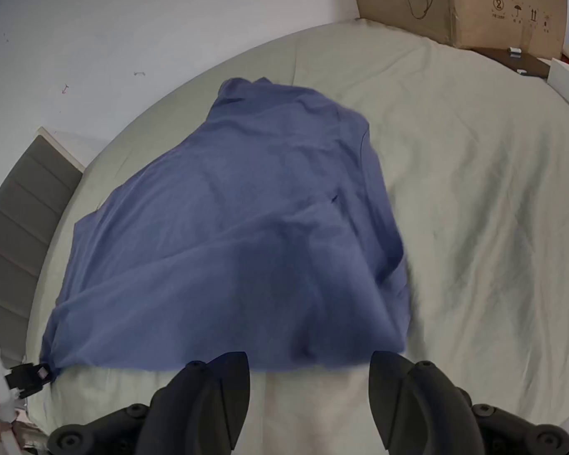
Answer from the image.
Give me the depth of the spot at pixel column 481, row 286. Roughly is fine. Its depth is about 12 cm.
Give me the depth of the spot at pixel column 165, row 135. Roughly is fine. Its depth is about 50 cm.
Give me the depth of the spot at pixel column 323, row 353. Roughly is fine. Its depth is about 15 cm.
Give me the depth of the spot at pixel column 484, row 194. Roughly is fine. Its depth is about 16 cm.
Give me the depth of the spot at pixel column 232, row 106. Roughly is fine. Its depth is about 37 cm.
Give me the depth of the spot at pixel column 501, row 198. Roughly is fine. Its depth is about 15 cm.
